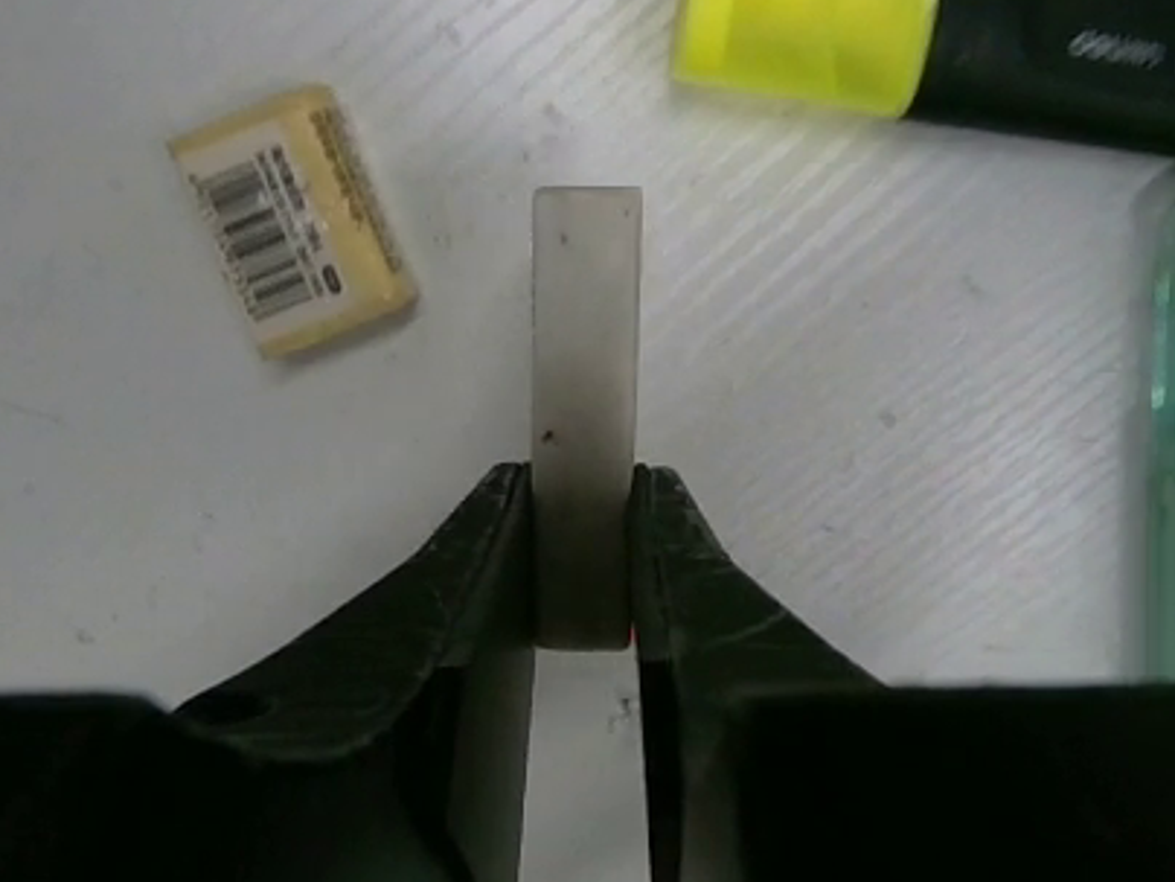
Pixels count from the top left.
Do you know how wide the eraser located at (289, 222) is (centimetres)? 2 centimetres
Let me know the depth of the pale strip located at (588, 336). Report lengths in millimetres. 130 millimetres
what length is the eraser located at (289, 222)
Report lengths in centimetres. 3 centimetres
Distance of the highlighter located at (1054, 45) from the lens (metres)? 0.15 metres
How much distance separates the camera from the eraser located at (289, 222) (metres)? 0.15 metres
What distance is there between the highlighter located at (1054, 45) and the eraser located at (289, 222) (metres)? 0.10 metres
